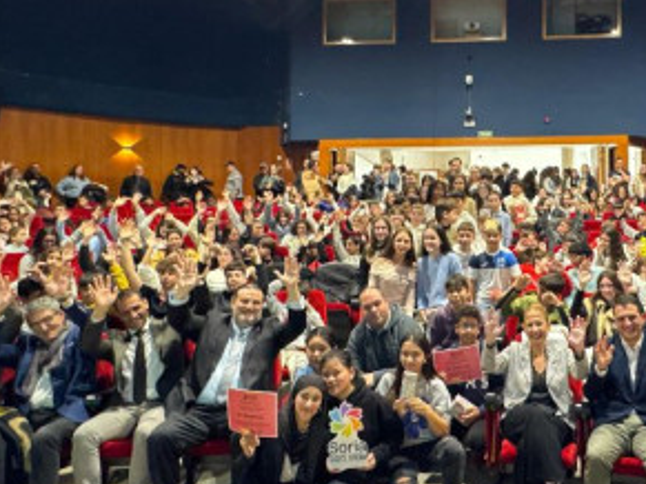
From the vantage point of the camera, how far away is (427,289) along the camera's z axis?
16.3ft

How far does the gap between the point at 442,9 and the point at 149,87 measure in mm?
6607

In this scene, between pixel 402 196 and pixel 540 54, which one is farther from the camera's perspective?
pixel 540 54

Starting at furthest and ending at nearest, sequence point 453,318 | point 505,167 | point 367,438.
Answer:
1. point 505,167
2. point 453,318
3. point 367,438

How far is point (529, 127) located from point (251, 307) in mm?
10927

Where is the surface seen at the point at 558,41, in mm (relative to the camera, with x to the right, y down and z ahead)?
(5209, -4453, 12836)

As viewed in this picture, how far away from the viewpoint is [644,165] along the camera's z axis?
483 inches

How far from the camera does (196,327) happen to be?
3.95m

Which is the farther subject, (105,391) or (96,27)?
(96,27)

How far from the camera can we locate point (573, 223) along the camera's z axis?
773cm

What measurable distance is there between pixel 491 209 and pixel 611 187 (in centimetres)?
456

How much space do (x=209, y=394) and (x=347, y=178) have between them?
8.01 metres

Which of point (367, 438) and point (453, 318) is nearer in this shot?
point (367, 438)

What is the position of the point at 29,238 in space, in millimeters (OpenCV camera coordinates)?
(-3040, -83, 7597)

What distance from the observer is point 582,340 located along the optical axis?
3.26 meters

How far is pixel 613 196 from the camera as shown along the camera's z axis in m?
9.72

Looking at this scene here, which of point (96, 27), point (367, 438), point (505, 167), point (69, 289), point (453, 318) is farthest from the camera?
point (96, 27)

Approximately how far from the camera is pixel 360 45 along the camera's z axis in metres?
14.2

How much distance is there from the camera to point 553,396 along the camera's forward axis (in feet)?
10.8

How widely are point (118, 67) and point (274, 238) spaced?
8.12m

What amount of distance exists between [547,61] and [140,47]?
343 inches

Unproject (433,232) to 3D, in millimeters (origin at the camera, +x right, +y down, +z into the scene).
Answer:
(899, -82, 4894)

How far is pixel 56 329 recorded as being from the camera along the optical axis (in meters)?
3.93
